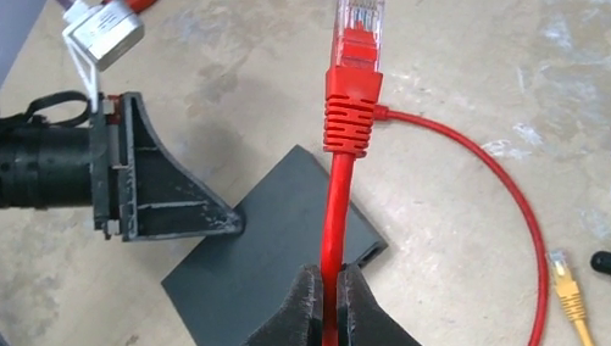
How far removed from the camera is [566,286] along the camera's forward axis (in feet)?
0.992

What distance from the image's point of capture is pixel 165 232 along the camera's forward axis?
1.230ft

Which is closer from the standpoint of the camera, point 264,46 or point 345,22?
point 345,22

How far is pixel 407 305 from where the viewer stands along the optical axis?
353 mm

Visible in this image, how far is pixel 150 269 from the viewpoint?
1.533 feet

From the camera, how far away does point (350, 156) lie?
0.137 m

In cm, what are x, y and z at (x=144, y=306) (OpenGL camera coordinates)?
(-14.0, -11.7, -46.0)

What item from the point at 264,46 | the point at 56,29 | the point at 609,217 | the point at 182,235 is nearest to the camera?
the point at 609,217

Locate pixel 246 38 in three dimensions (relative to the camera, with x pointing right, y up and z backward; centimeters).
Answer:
(-5.1, 11.8, -48.1)

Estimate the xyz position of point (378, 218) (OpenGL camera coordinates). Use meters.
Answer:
(0.053, -0.033, -0.380)

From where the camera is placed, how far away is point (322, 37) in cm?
44.3

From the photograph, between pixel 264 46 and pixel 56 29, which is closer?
pixel 264 46

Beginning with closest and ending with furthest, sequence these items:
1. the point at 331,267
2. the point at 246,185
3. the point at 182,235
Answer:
the point at 331,267 < the point at 182,235 < the point at 246,185

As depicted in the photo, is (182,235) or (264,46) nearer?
(182,235)

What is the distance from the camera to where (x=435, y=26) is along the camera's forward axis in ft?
1.307

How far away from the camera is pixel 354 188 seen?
395 millimetres

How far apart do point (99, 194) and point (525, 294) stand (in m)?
0.280

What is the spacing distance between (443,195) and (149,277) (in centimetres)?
26.5

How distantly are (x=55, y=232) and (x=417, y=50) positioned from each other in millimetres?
389

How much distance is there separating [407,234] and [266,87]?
0.179 m

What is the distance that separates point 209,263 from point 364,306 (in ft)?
1.038

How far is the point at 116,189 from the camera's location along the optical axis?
1.167 ft

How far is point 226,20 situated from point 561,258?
0.351 m
